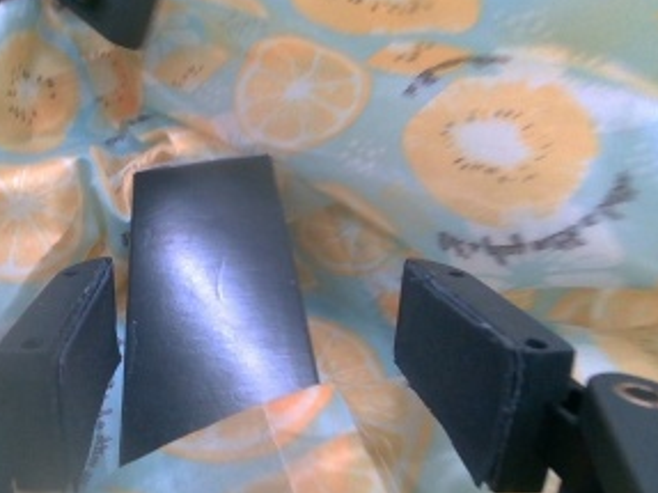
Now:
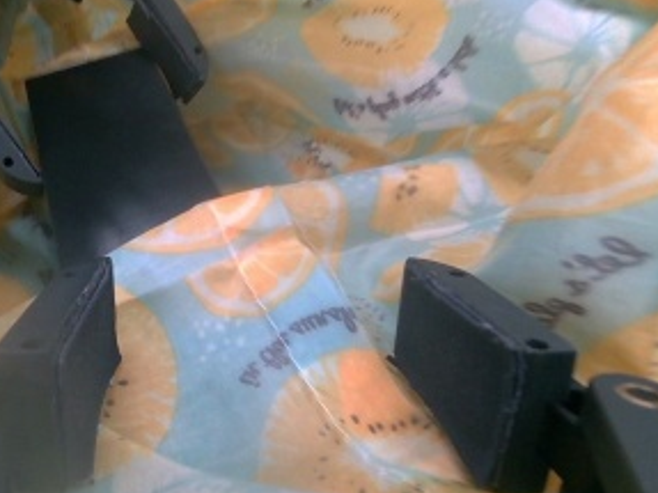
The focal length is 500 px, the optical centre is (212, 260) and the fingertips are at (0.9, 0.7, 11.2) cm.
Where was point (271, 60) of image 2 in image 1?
[365, 177]
